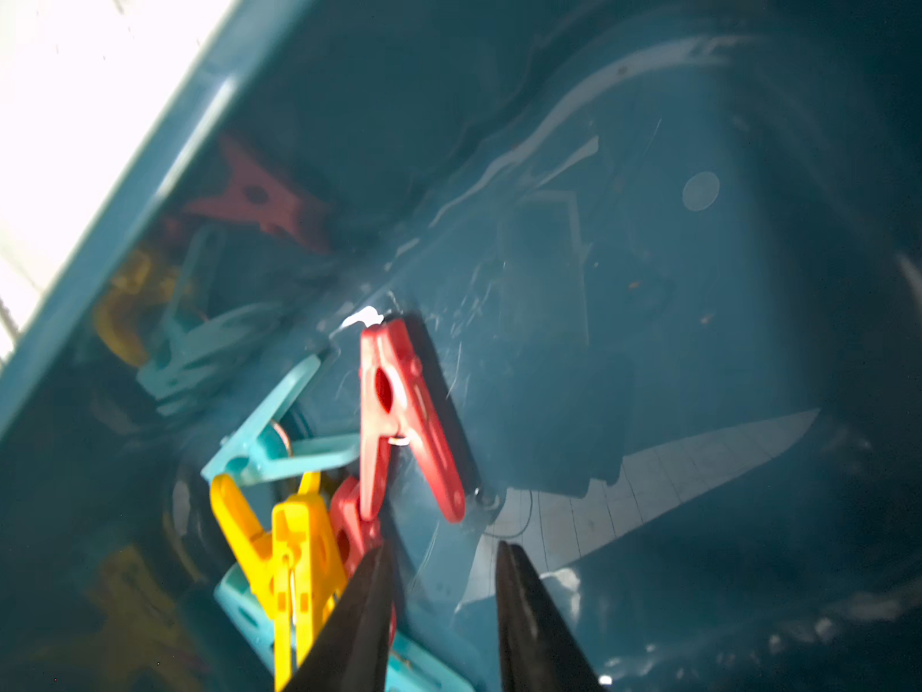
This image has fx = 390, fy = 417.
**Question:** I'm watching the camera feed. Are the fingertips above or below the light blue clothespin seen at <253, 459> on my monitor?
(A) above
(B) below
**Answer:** (B) below

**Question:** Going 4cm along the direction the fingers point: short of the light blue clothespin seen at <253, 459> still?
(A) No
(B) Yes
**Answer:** (A) No

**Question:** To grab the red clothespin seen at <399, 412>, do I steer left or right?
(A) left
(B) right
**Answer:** (A) left

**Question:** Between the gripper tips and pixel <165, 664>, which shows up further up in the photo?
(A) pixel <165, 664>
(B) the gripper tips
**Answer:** (B) the gripper tips

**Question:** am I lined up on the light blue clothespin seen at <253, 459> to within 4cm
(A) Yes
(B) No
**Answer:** (B) No

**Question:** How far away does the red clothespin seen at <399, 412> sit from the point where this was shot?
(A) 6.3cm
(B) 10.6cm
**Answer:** (B) 10.6cm

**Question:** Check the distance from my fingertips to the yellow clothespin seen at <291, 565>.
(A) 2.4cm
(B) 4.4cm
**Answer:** (B) 4.4cm

